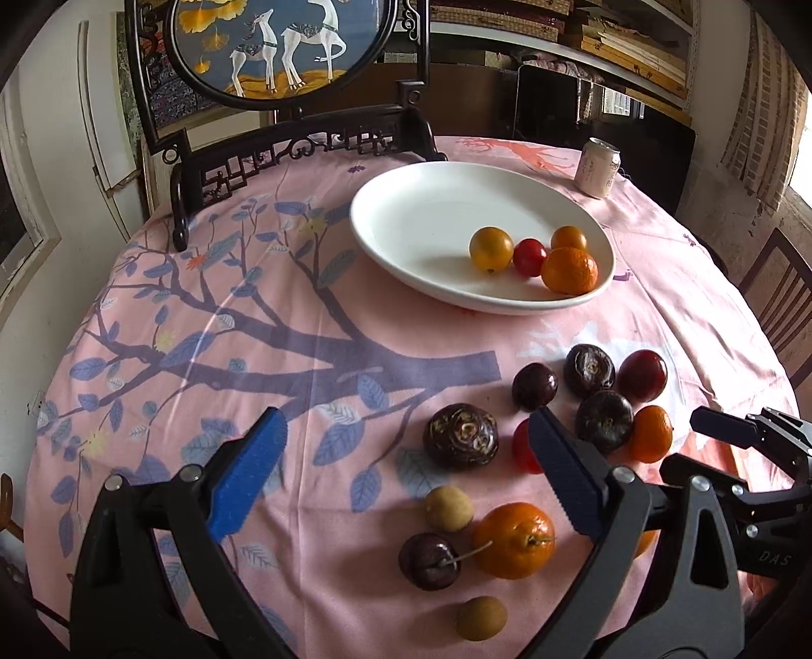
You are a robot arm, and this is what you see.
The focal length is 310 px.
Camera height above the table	0.171 metres.
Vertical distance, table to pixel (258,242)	0.000 metres.
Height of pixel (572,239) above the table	0.035 metres.
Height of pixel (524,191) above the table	0.019 metres.
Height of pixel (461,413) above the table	0.019 metres.
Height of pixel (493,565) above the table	0.023 metres.
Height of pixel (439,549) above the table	0.022 metres.
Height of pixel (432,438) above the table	0.017 metres.
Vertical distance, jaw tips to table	0.049 metres.
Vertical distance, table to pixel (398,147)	0.015 metres.
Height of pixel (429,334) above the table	0.000 metres.
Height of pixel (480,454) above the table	0.016 metres.
